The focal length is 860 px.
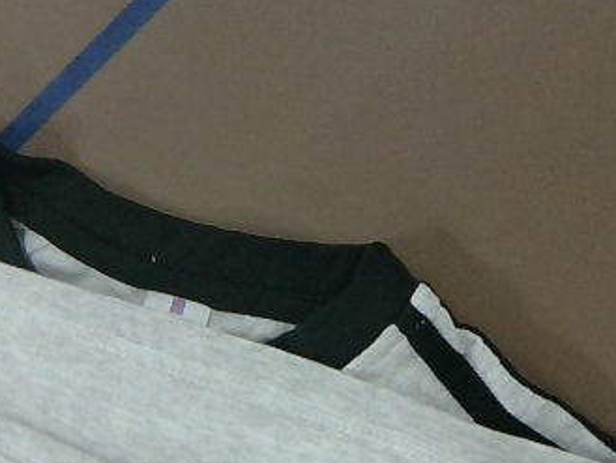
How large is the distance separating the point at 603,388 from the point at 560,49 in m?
0.112

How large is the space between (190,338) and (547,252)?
128 mm

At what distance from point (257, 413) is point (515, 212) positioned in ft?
0.367

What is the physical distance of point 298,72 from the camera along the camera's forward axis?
0.301 m

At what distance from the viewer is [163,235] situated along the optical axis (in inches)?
12.51

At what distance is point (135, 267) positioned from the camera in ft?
1.056

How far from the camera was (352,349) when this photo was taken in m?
0.297

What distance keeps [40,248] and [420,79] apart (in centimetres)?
15.5

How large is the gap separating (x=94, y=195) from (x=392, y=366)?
12.4cm

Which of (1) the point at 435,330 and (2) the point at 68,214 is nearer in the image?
(1) the point at 435,330

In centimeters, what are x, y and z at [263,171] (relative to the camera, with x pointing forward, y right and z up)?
(30.8, -1.6, 2.1)

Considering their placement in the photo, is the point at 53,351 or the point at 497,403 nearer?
the point at 497,403

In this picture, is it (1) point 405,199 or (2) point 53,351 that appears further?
(2) point 53,351

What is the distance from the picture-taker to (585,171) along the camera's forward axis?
0.273m

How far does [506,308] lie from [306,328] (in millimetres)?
68

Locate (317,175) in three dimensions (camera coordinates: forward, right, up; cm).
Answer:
(30.2, 0.3, 2.0)

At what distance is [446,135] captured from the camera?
28.7 cm

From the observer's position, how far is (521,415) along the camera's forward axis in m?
0.279

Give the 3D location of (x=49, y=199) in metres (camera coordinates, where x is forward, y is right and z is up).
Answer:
(0.329, -0.094, 0.012)

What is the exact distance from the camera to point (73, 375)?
0.332m

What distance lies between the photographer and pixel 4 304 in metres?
0.338
